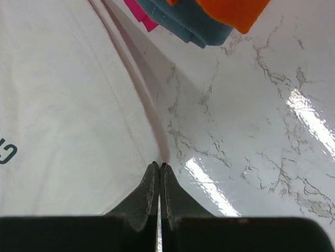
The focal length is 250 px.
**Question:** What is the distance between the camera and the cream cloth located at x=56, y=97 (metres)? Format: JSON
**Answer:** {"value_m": 0.243}

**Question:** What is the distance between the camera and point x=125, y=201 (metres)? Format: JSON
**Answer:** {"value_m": 0.090}

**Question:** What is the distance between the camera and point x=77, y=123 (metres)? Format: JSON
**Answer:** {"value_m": 0.240}

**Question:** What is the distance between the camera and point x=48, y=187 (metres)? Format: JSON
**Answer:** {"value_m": 0.269}

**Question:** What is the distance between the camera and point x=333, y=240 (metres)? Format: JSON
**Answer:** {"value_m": 0.182}

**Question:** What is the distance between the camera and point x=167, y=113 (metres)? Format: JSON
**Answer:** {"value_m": 0.210}

